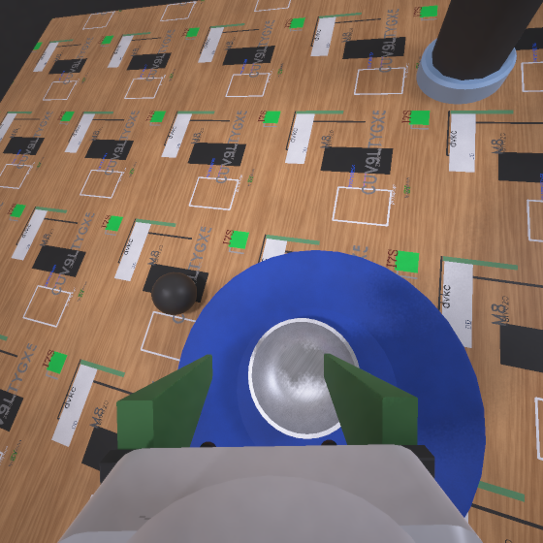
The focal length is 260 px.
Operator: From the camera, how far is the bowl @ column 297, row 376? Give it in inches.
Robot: Roughly 8.9 inches.
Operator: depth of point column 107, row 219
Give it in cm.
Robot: Roughly 33.3 centimetres.
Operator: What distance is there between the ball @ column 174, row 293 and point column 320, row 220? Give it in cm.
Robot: Roughly 16.5 centimetres.
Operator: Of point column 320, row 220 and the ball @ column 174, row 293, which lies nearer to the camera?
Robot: The ball @ column 174, row 293.
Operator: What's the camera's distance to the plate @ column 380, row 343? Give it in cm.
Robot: Roughly 22.3 centimetres.
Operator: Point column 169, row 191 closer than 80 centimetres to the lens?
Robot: Yes.
